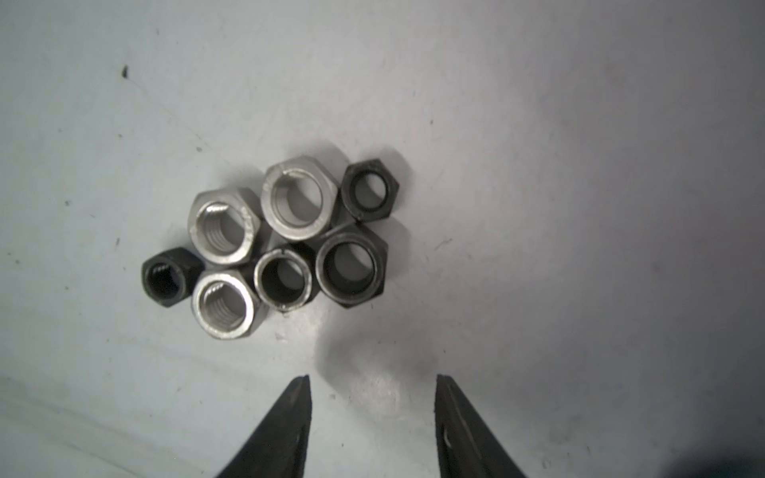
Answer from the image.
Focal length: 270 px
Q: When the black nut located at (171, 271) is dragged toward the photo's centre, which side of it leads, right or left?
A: right
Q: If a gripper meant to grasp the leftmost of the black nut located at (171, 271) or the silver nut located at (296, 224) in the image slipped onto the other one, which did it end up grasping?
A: the silver nut
